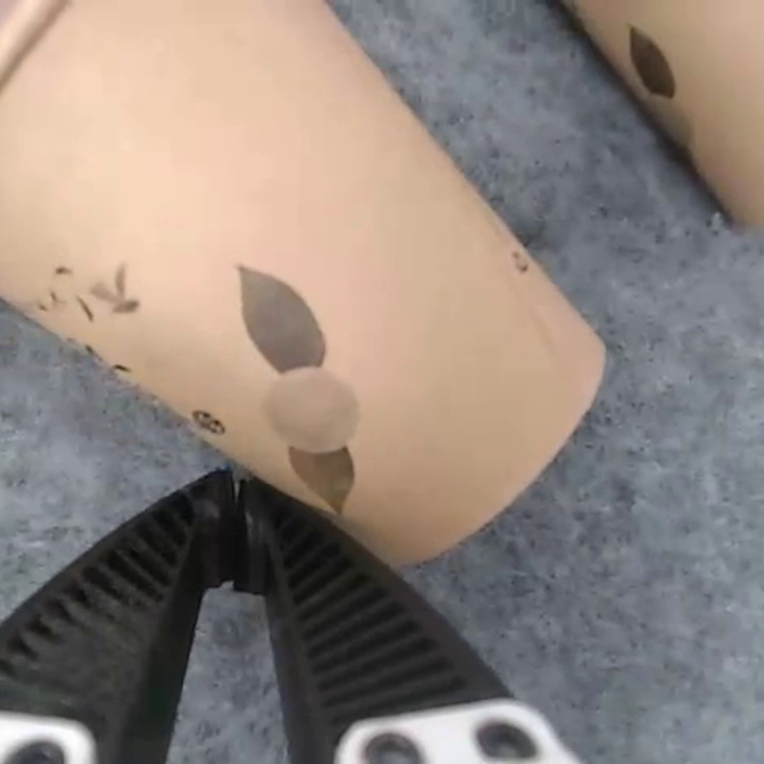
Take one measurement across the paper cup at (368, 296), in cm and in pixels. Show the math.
Real size ≈ 9.4 cm
Edges: (26, 53), (567, 437)
Size in pixels = √((567 - 26)² + (437 - 53)²) = 663 px
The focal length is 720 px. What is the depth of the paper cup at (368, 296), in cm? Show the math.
Distance = focal length × real size / size in pixels = 720 × 9.4 / 663 = 10.2 cm
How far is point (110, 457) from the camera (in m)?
0.14
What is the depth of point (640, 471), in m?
0.16
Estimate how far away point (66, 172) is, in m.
0.09
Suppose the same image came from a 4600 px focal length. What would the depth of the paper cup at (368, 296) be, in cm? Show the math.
Distance = focal length × real size / size in pixels = 4600 × 9.4 / 663 = 65.2 cm
